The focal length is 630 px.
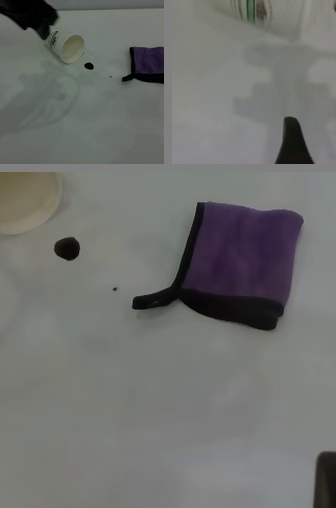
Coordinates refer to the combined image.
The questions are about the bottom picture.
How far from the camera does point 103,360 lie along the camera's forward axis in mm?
564

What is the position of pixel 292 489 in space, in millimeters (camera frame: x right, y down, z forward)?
(94, 113, 483)

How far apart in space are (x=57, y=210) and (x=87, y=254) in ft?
0.237

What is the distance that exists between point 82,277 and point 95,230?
0.061 metres

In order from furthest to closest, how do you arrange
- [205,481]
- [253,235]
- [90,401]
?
1. [253,235]
2. [90,401]
3. [205,481]

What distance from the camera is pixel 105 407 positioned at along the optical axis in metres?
0.539

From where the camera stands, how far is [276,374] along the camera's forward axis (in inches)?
21.10

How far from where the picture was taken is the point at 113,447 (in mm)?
520

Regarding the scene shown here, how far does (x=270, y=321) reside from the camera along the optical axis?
1.815 feet

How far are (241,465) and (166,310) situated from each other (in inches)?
6.43

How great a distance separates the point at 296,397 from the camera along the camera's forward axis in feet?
1.713

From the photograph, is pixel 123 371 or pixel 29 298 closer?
pixel 123 371

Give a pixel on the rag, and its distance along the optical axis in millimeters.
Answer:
(241, 264), 585 millimeters

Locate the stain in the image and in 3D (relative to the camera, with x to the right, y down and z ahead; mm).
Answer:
[66,248], at (-102, -92, 638)

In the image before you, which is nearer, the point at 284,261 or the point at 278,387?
the point at 278,387

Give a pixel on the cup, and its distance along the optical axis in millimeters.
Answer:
(12,190), 659 millimeters

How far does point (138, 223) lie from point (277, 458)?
0.925ft

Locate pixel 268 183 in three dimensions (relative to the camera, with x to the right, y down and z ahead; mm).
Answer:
(104, -162, 651)

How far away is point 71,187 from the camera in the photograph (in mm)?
682

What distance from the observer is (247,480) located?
1.612 feet
